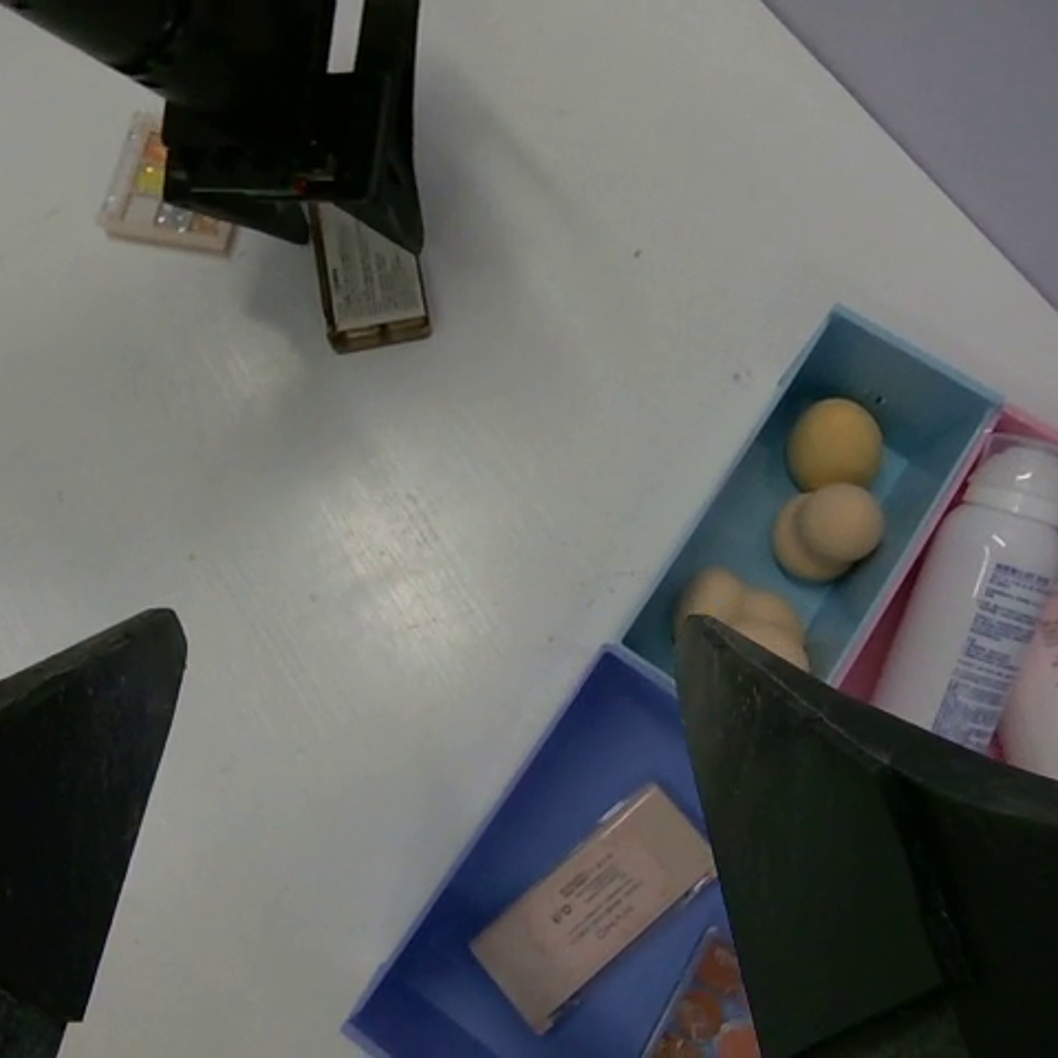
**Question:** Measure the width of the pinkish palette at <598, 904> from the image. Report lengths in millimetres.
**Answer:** 42mm

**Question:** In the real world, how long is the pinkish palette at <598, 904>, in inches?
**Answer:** 4.1in

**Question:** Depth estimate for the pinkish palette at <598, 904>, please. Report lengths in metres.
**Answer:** 0.356m

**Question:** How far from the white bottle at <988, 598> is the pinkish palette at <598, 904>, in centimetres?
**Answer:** 19.3cm

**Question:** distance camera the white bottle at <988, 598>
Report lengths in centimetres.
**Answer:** 31.5cm

